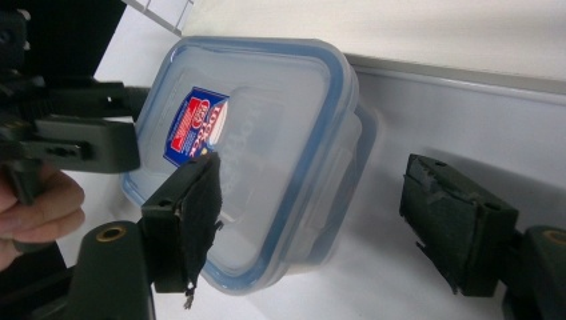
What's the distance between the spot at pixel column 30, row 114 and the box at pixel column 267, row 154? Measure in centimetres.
~16.6 cm
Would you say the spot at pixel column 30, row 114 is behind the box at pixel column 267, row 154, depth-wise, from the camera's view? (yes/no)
Yes
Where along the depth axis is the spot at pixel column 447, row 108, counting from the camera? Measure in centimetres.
~11.7 cm
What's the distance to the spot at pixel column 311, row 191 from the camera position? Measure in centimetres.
~9.0 cm
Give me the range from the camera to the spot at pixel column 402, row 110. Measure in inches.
~5.1 in
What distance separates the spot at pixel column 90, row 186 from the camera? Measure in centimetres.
~31.7 cm
